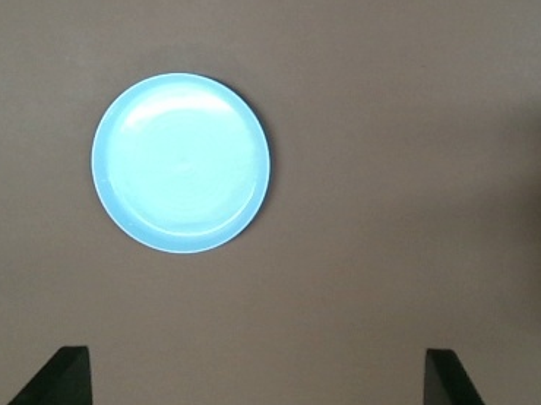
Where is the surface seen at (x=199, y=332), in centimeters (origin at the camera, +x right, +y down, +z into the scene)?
(-7.7, 14.1, 63.1)

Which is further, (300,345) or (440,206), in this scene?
(300,345)

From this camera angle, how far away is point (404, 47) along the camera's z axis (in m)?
0.556

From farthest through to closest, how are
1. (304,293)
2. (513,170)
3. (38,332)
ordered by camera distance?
1. (38,332)
2. (304,293)
3. (513,170)

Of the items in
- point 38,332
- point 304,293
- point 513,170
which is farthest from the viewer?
point 38,332

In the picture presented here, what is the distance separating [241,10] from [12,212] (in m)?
0.332

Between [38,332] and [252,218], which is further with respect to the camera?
[38,332]

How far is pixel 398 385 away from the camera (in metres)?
0.618

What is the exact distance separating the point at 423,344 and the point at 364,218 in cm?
15.0

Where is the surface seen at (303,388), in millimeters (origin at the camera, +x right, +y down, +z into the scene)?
(36, 202, 630)

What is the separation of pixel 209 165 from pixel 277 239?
0.342ft

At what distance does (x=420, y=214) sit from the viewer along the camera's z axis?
22.96 inches

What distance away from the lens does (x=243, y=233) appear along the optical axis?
0.606 meters

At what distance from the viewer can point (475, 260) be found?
58.5 centimetres

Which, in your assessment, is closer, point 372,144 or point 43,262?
point 372,144

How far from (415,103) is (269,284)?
24.4 cm

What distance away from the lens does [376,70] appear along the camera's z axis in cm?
56.3

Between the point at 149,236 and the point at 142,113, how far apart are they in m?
0.129

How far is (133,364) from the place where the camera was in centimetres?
64.6

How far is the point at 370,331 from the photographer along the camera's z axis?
0.610 meters

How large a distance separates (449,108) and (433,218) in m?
0.114

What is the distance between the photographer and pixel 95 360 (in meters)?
0.651

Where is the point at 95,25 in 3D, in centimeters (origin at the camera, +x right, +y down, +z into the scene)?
(-18.2, -18.4, 58.5)
